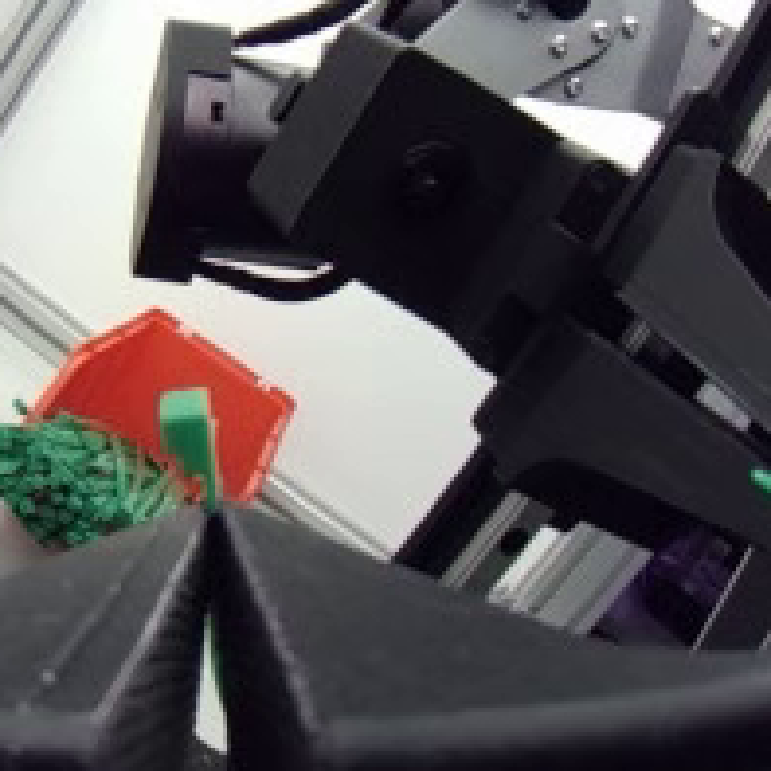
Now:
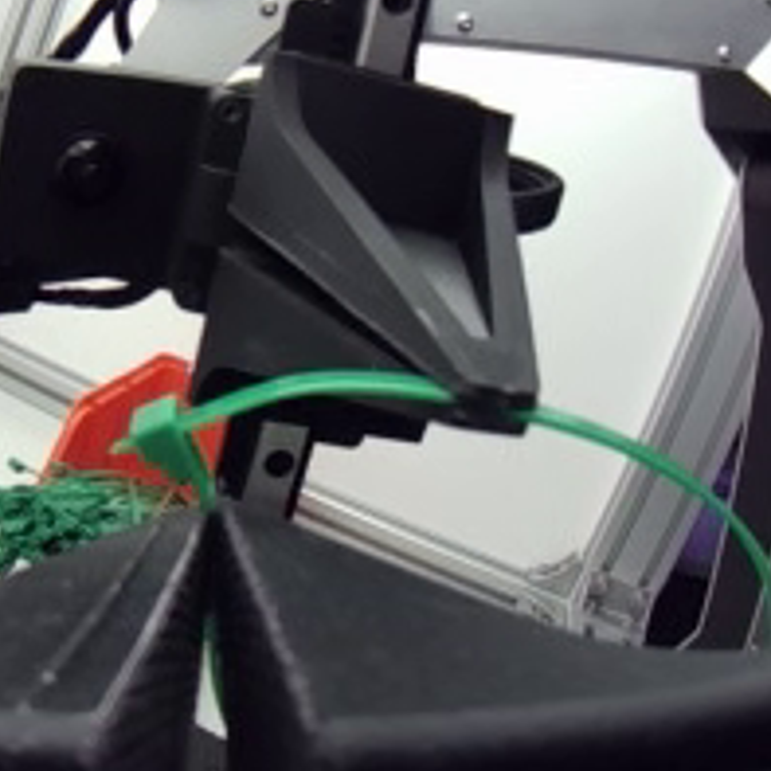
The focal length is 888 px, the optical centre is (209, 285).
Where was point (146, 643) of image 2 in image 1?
on the gripper
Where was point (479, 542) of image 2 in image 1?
hidden
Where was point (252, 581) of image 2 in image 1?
on the gripper
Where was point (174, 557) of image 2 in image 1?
on the gripper
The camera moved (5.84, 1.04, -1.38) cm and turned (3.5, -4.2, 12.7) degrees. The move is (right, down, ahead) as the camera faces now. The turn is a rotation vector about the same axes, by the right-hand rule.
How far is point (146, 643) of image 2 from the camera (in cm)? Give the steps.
Match in image 1: it moves with the camera, so can't triangulate
Depth by eye ≈ 5.8 cm
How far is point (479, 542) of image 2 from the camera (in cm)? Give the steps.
Match in image 1: hidden, so can't triangulate
Depth by eye ≈ 77.6 cm
